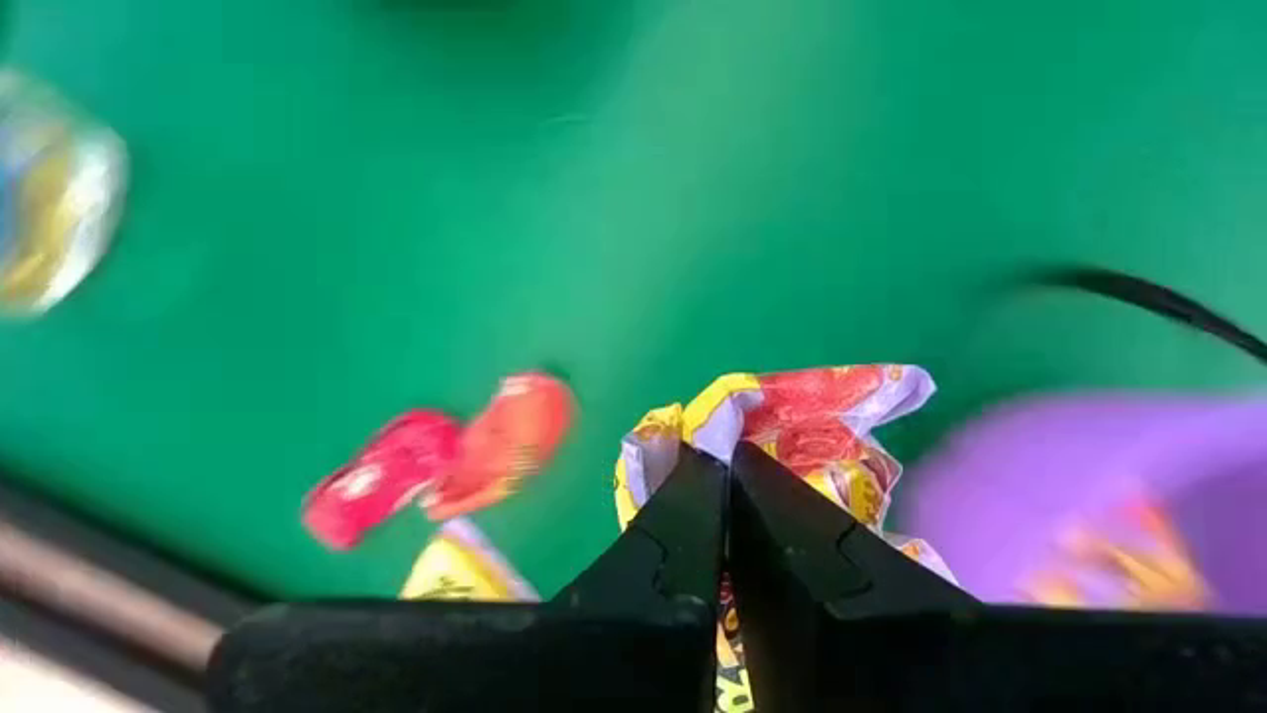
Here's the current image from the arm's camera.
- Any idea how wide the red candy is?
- 1.2 in
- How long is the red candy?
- 3.4 in
